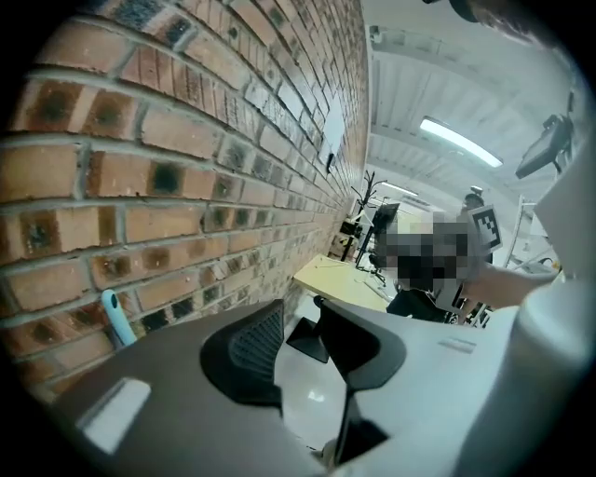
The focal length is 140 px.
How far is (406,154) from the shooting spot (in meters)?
2.34

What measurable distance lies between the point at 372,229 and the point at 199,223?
9.785ft

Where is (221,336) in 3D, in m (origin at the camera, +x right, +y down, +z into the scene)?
(-0.038, 0.049, 0.053)

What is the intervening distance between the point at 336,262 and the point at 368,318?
4.178 feet

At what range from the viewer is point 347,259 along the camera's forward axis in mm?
2167

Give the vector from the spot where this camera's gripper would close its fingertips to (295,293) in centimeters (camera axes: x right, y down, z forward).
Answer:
(-4.3, 43.4, 100.0)

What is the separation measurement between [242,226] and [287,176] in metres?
0.20

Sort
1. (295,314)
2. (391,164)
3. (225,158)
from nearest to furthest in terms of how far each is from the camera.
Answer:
1. (225,158)
2. (295,314)
3. (391,164)

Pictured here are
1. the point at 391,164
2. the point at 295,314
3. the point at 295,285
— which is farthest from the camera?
the point at 391,164

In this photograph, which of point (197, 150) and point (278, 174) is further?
point (278, 174)

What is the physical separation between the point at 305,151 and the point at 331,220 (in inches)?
37.36

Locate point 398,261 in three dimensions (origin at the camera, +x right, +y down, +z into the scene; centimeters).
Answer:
(16.4, 4.5, 20.5)

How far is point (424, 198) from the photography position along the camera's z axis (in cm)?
348.5

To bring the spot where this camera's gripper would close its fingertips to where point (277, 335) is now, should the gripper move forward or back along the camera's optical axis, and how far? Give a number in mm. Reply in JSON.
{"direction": "back", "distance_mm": 20}

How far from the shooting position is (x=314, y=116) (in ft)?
1.24

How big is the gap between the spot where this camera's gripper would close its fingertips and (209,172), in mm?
225

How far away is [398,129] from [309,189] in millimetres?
2549

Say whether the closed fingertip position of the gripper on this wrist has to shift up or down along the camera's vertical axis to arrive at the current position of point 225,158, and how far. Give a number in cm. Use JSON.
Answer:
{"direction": "up", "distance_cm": 17.9}

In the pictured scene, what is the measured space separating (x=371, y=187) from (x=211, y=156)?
1.58m

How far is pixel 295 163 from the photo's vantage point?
401mm

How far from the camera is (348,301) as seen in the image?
73.6 centimetres

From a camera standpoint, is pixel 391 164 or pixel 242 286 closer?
pixel 242 286

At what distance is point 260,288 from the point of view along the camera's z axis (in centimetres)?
50.3

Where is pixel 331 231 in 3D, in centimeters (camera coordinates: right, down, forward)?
(39.0, -3.3, 168.1)

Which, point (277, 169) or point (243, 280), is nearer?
point (277, 169)

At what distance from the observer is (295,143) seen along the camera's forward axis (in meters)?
0.36

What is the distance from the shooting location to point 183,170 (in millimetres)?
149
